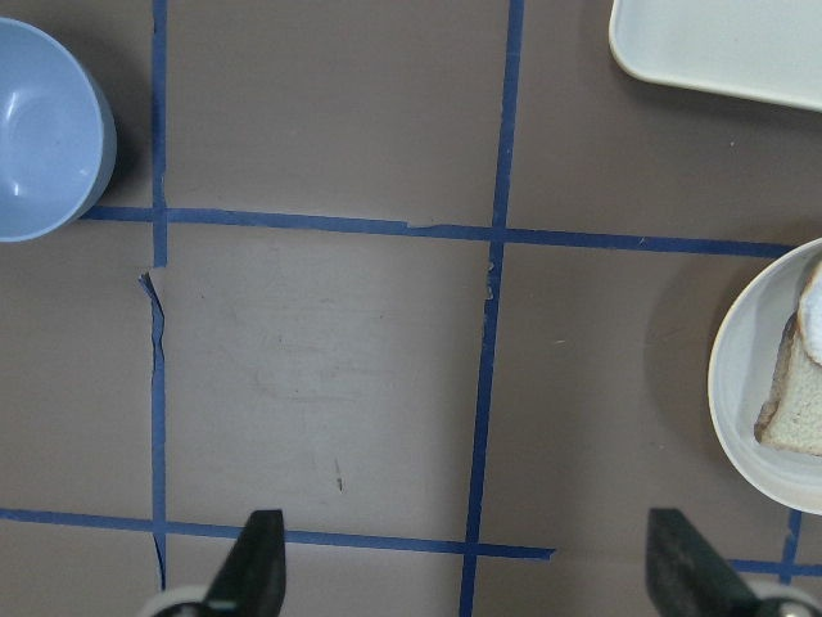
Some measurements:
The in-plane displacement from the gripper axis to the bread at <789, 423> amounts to 24.8 centimeters right and 5.0 centimeters down.
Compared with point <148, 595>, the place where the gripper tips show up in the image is higher.
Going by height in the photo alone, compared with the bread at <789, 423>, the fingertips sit lower.
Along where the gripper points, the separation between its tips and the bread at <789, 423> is 25.3 centimeters.
